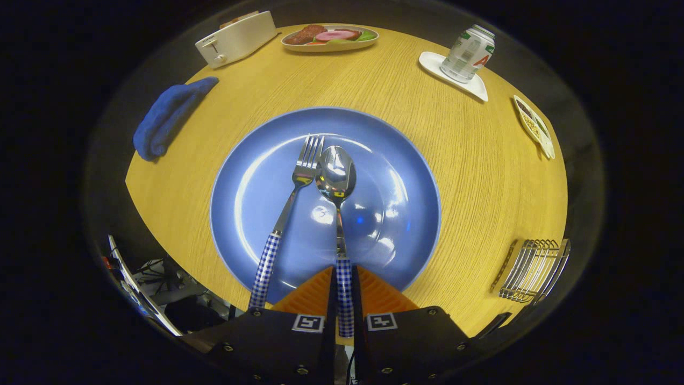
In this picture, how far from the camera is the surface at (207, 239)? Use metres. About 0.16 metres
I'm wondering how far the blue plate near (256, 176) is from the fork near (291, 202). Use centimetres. About 5 centimetres
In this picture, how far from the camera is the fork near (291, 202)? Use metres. About 0.15 metres
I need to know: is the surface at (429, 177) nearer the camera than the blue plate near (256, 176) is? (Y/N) Y
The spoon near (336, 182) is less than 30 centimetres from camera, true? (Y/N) Y
